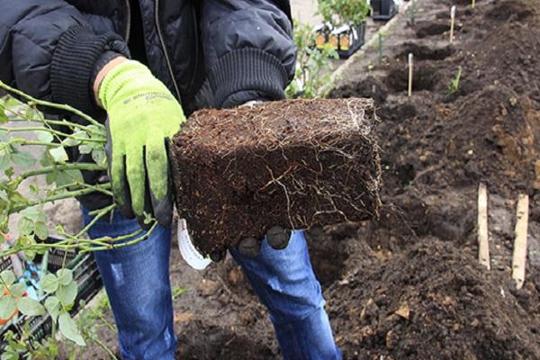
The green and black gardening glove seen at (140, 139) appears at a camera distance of 1.18m.
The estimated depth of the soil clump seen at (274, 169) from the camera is 1.19m.
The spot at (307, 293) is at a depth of 1.51m.
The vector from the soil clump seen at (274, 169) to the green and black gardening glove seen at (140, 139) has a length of 0.19m.
